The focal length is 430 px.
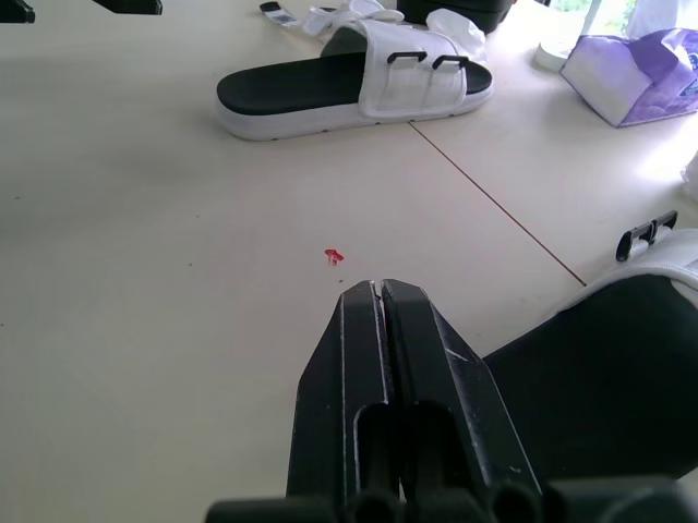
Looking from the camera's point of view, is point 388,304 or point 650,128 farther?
point 650,128

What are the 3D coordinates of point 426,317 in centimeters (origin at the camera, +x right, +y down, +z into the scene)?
(1.4, 1.0, 7.6)

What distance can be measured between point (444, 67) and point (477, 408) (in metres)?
0.345

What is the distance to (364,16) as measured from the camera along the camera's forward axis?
387mm

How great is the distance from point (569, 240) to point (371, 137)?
173mm

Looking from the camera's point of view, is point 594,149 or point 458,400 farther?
point 594,149

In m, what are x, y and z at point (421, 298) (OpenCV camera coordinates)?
(0.014, 0.007, 0.081)

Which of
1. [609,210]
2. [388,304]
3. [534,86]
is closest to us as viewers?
[388,304]

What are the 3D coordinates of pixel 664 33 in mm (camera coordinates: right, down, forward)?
(270, -197, 359)

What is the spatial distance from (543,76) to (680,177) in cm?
18.7

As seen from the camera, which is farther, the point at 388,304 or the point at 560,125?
the point at 560,125

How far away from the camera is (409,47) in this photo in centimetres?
33.7

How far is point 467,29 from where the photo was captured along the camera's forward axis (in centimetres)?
41.8

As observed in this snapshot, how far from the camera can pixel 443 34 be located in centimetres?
37.4

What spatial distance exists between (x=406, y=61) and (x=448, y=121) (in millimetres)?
76

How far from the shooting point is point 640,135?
0.411 metres

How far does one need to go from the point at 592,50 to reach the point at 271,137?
321 mm

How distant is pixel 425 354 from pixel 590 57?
45.9cm

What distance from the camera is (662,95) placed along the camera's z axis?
1.284 ft

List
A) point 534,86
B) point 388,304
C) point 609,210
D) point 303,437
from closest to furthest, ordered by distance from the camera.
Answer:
point 303,437 < point 388,304 < point 609,210 < point 534,86

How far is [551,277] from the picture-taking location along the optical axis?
27.4cm

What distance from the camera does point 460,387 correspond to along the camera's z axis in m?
0.063

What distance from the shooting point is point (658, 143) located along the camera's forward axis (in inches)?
15.90
